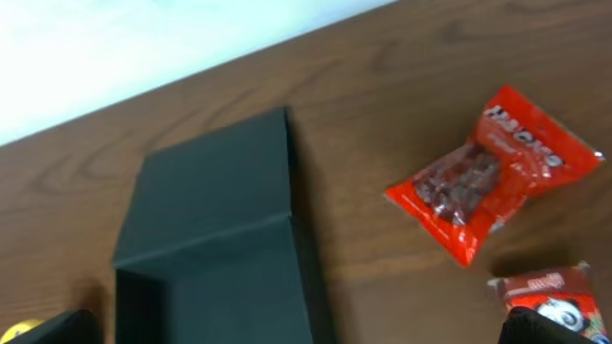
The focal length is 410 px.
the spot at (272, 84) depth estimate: 553 millimeters
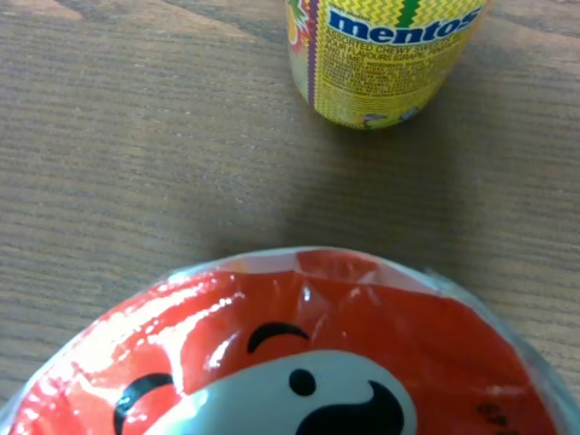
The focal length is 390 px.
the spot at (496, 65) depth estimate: 153 millimeters
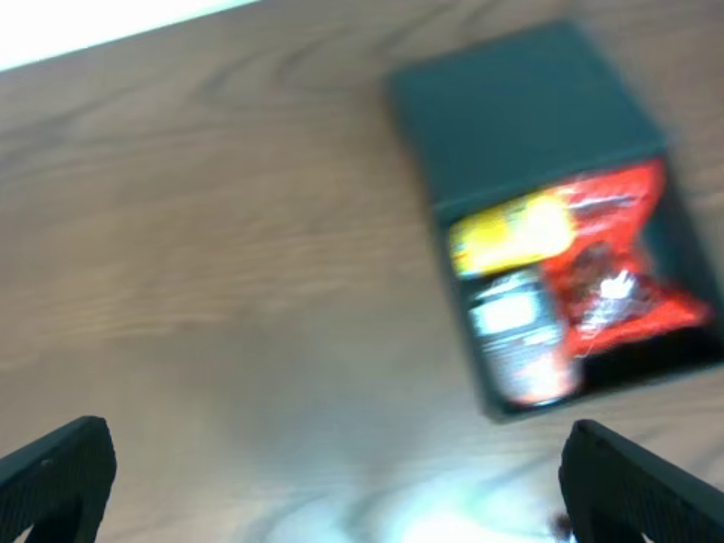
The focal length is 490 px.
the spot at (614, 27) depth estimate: 517 millimeters
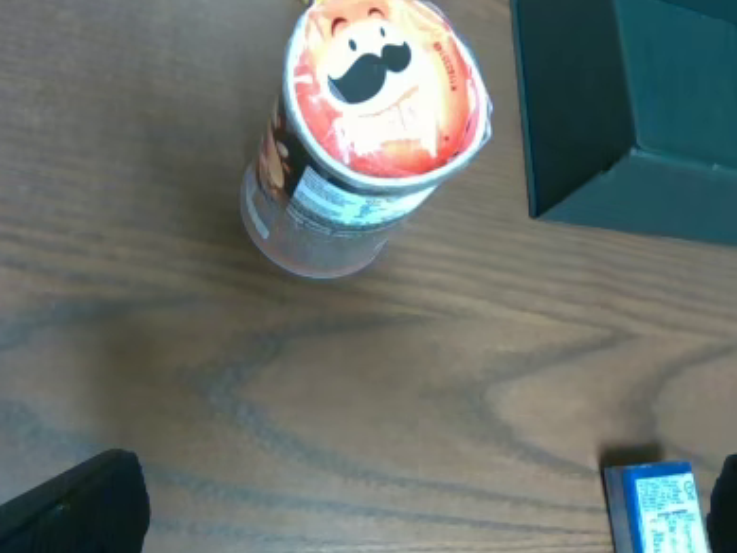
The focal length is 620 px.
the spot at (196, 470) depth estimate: 238 millimeters
